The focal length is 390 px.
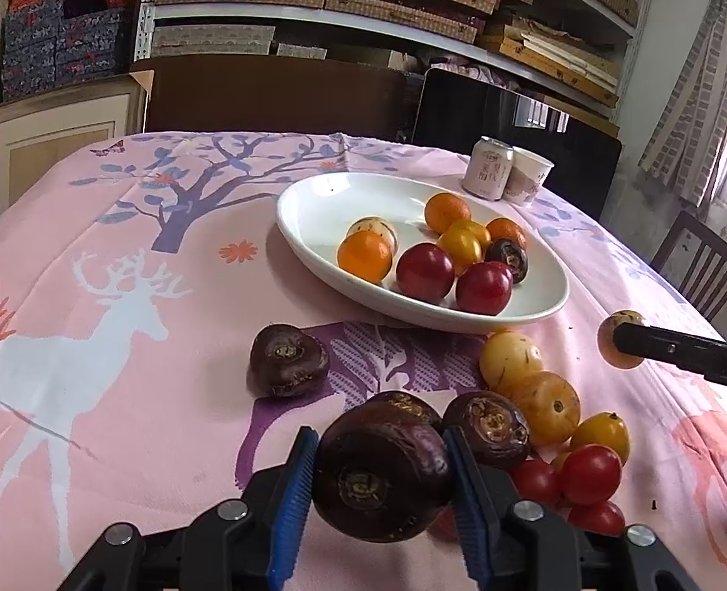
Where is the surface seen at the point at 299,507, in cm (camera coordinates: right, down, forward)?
(-1.6, 5.2, 8.4)

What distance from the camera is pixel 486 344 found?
22.7 cm

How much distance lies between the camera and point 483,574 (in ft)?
0.185

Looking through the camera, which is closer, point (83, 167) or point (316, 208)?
point (316, 208)

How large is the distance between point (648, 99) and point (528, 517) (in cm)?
197.7

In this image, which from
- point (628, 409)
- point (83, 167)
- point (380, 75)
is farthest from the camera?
point (380, 75)

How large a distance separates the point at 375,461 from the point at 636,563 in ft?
0.220

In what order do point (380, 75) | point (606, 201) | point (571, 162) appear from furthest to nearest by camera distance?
point (606, 201)
point (571, 162)
point (380, 75)

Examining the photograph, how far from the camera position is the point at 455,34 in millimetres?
1105

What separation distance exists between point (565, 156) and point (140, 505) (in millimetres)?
1644

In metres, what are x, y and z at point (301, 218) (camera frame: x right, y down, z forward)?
(-0.052, -0.065, 0.316)

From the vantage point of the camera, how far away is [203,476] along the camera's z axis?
14.3 cm

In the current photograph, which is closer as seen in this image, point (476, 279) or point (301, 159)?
point (476, 279)

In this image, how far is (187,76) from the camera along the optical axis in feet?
3.191

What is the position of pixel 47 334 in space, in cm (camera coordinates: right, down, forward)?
(-19.5, 1.6, 17.8)

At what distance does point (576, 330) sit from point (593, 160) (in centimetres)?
145.6

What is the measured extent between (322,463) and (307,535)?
0.063 meters

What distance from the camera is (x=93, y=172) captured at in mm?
399

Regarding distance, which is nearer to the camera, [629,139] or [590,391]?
[590,391]

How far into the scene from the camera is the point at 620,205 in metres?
1.465

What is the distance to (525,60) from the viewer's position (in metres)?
1.147

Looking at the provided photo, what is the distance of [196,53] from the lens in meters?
0.976

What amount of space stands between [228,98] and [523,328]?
1.139m
